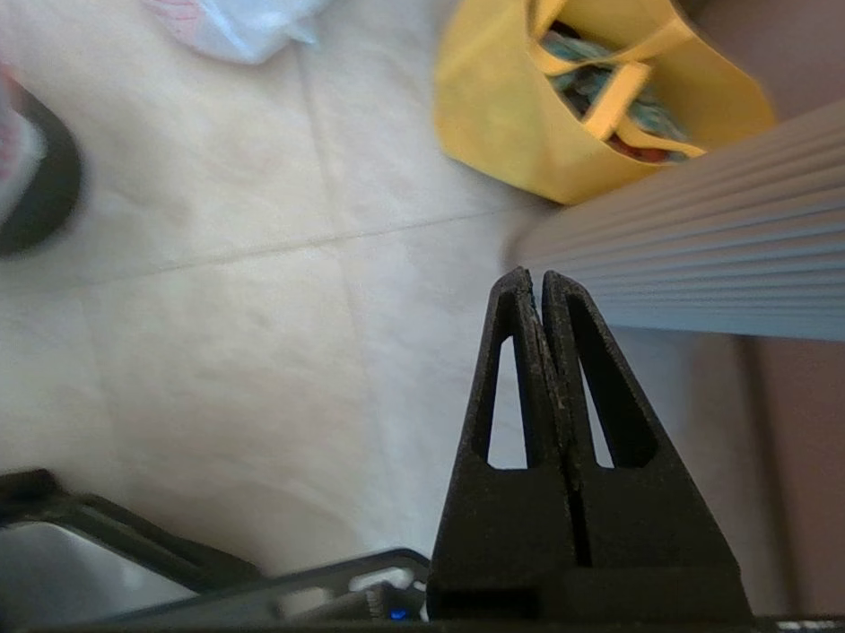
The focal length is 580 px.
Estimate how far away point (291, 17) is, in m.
0.626
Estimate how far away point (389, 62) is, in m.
0.755
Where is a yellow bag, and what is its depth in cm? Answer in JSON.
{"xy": [509, 129], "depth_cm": 66.7}
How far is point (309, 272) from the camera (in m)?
0.748
